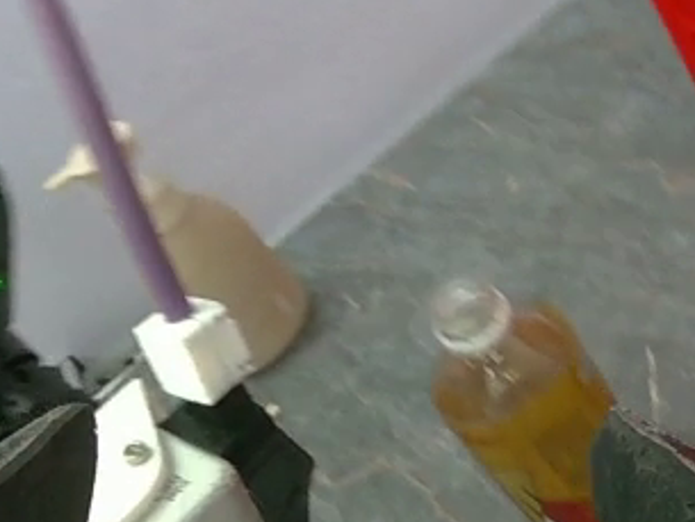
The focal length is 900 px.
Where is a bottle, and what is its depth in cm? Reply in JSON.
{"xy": [522, 393], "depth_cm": 35.7}
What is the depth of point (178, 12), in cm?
72.5
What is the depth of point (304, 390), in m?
0.642
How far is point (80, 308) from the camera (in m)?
0.810
